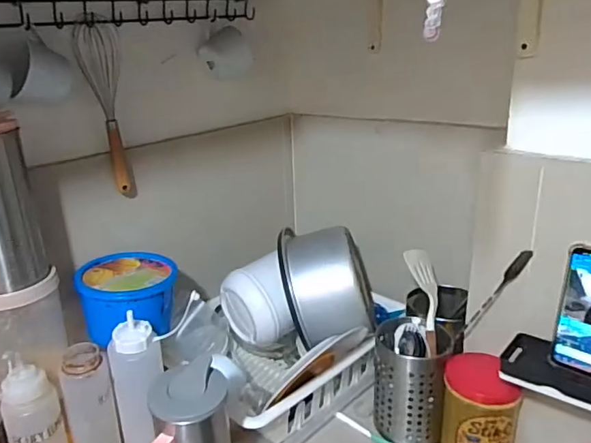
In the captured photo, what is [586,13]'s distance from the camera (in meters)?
0.62

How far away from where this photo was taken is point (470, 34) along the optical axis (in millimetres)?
859

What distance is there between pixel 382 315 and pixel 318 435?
0.903 ft

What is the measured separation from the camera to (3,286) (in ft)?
2.16

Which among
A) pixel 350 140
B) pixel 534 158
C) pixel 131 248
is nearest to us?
pixel 534 158

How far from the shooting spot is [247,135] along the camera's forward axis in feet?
3.48

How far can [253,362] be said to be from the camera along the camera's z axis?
0.98 metres

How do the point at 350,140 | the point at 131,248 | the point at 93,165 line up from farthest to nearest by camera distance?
1. the point at 350,140
2. the point at 131,248
3. the point at 93,165

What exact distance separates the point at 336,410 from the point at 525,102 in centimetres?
58.0

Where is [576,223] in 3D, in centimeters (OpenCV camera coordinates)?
(34.8, 0.2, 65.6)

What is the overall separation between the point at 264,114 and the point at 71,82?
15.23 inches

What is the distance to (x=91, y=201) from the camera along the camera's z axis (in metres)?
0.83

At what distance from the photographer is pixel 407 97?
96.0 centimetres

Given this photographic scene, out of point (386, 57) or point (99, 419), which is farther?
point (386, 57)

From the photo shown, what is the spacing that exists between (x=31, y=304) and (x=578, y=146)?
0.75m

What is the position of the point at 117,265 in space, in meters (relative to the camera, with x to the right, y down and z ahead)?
(-0.307, 0.076, 0.821)

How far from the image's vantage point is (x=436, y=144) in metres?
0.96

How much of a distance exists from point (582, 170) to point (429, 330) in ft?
1.12

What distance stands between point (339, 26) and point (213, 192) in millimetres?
417

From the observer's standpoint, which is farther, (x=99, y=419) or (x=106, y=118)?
(x=106, y=118)

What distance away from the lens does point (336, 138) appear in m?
1.04

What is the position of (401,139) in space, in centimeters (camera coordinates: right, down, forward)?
(20.4, -16.2, 99.1)

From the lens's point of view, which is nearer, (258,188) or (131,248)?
(131,248)
